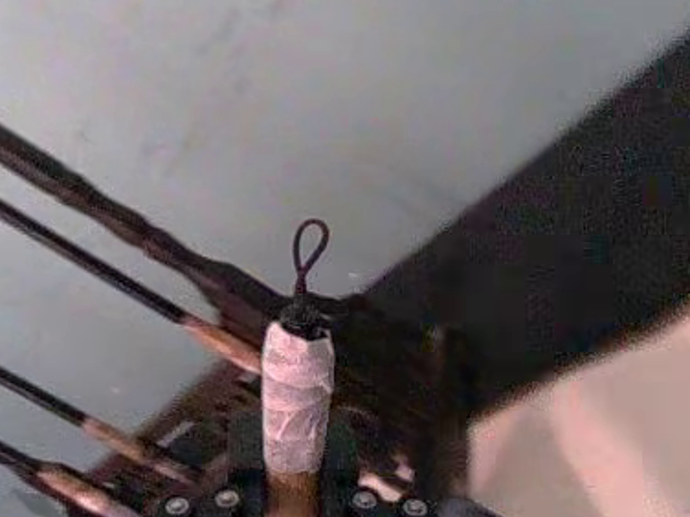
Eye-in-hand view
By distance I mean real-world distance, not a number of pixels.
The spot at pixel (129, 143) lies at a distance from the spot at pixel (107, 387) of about 0.305 metres.
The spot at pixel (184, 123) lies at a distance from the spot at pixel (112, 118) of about 0.048 metres.
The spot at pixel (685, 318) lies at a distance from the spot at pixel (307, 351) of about 0.175 metres.
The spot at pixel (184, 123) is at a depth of 0.439 metres.
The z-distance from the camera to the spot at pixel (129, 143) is 0.455 metres.
